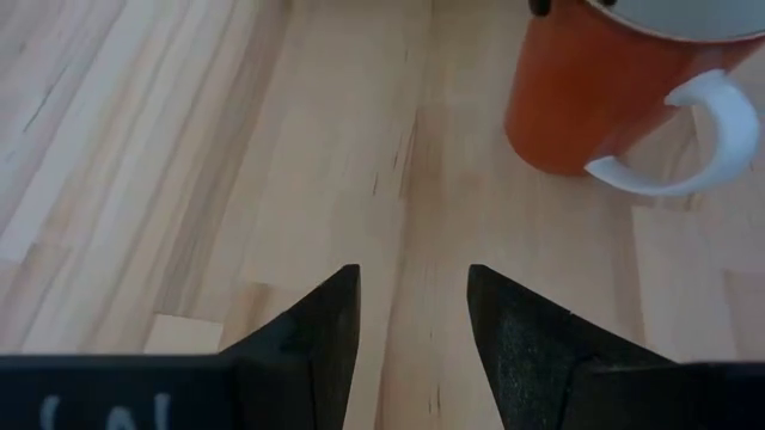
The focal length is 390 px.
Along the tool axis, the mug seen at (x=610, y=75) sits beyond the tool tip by 7.6 cm.
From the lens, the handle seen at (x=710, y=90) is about 14.9 cm away.
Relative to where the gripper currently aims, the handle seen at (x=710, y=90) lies 11.6 cm to the right and 5.2 cm up.
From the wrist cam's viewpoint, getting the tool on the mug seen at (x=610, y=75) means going up.
